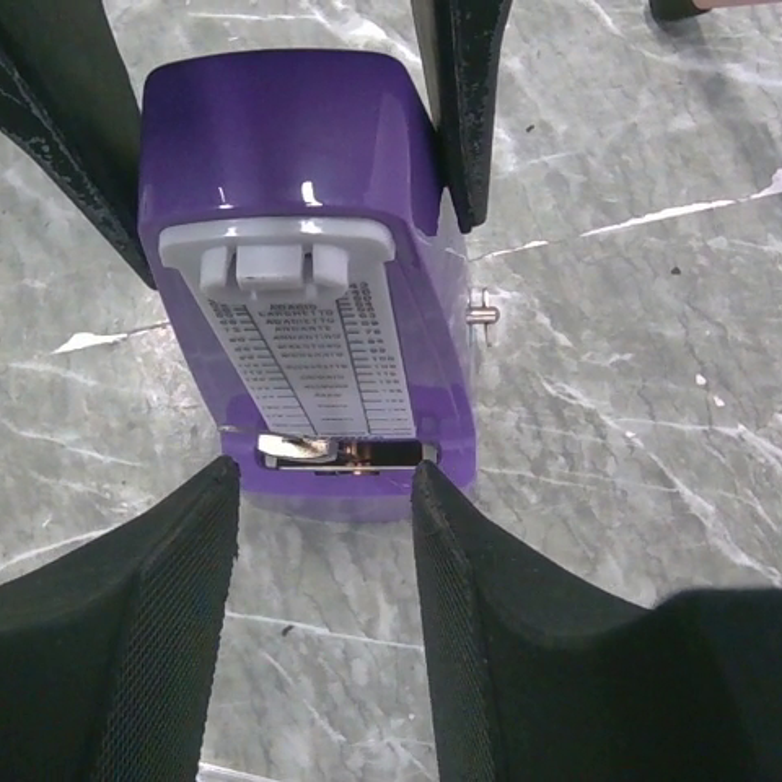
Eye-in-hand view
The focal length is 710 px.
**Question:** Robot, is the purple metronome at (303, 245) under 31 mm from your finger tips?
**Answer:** Nope

